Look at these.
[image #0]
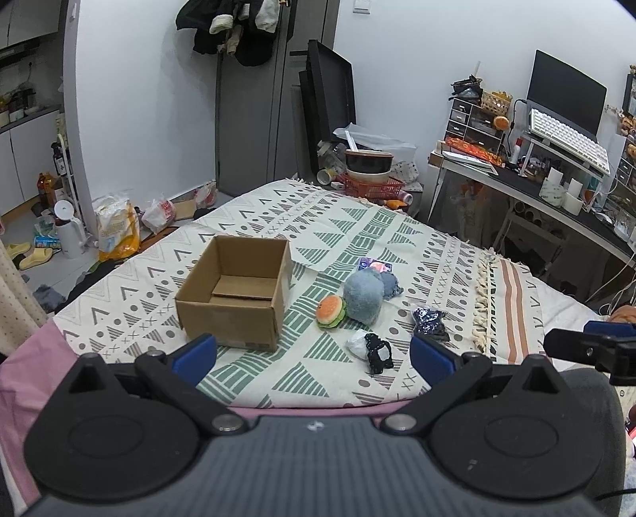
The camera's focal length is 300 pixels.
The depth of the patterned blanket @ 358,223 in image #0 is 31.9 in.
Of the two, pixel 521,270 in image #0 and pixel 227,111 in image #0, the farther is pixel 227,111 in image #0.
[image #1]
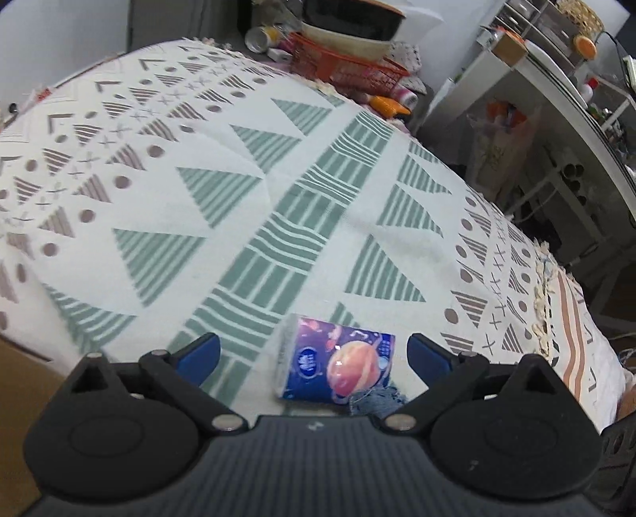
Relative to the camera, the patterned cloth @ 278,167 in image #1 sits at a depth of 10.7 in.
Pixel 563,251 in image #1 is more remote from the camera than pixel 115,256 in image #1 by 19.2 in.
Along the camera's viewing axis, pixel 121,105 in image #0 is 41.8 in out.
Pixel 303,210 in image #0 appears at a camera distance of 33.0 in.
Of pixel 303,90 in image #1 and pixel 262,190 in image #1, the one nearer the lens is pixel 262,190 in image #1.
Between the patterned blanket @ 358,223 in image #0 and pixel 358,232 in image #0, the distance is 1.8 in.
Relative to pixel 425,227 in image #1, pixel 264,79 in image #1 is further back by 2.4 in.
